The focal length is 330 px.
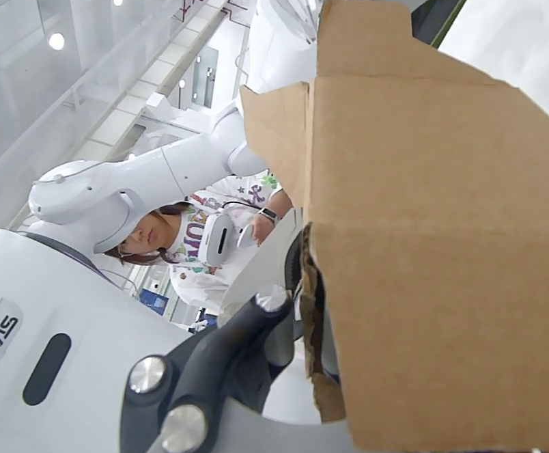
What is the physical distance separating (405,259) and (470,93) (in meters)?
0.079

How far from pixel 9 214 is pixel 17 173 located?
0.596 meters

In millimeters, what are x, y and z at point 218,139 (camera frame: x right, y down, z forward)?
(-90, -135, 512)

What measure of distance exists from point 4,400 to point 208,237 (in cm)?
66.1

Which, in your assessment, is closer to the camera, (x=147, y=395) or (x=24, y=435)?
(x=147, y=395)

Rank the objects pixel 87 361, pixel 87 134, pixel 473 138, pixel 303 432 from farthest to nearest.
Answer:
pixel 87 134 → pixel 87 361 → pixel 473 138 → pixel 303 432

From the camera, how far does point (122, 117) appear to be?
6.141 metres

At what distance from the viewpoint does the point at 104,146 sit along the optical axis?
600.2cm

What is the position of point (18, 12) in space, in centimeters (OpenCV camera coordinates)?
(-342.3, -282.0, 431.8)

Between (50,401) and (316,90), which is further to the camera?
(50,401)

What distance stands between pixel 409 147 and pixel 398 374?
55 millimetres

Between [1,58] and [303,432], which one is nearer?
[303,432]

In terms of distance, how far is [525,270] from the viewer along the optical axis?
0.058 metres

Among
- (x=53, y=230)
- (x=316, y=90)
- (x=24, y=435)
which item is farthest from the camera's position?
(x=53, y=230)

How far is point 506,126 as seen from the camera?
8.5cm

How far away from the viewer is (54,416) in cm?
35.2

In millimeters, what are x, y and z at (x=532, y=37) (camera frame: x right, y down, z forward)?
(262, -194, 277)

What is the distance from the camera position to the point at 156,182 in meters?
0.523

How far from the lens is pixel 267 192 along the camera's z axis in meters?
1.027

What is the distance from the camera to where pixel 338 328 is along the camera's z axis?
60 millimetres

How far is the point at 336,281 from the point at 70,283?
43.5 cm

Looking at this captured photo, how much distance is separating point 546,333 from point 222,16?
7.794 meters

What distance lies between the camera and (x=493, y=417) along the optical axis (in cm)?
5.3
